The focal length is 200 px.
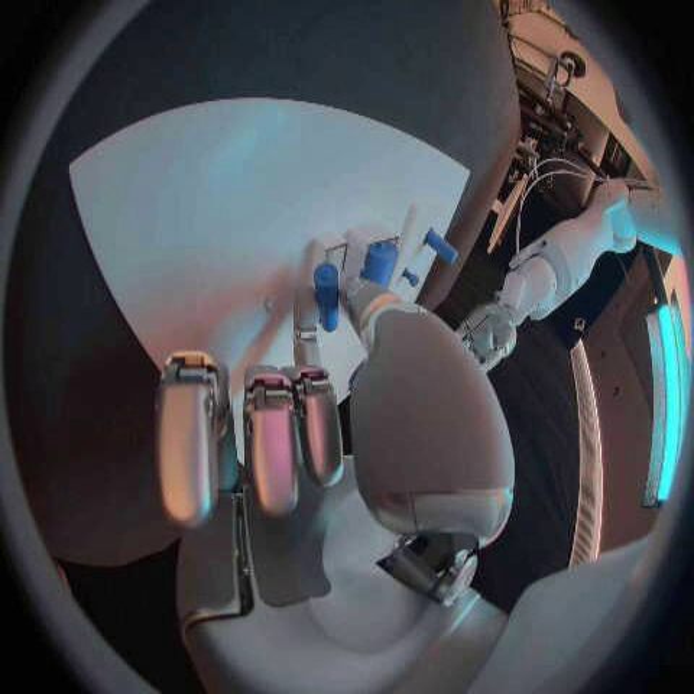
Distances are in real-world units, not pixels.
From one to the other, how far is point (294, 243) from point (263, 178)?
0.040 meters

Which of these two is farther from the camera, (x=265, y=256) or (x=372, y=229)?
(x=372, y=229)

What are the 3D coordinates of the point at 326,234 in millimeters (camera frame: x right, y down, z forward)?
(-11, -62, 126)

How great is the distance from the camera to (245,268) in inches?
3.87

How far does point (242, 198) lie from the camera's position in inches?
2.96

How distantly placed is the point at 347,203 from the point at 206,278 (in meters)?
0.098

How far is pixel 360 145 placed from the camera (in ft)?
0.322

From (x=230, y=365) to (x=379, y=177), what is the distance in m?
0.157

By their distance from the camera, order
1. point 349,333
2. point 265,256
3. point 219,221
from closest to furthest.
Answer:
point 219,221 < point 265,256 < point 349,333

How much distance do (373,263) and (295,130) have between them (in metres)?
0.090

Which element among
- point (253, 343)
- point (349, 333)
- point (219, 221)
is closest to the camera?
point (219, 221)

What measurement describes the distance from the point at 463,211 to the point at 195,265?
1.365 ft

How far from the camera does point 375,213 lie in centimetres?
14.5

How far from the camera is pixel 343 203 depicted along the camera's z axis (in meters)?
0.119

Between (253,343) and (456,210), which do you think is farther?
(456,210)

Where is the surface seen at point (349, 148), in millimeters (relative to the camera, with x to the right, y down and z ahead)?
(4, -96, 95)

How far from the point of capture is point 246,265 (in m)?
0.098

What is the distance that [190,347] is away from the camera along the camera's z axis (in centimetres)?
9.5

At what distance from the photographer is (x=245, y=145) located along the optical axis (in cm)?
6.1

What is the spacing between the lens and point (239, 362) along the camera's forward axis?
133mm

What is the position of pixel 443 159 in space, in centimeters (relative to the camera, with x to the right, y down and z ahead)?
(11.0, -16.4, 15.9)

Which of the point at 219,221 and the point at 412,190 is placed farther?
the point at 412,190

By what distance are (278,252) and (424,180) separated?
0.522ft
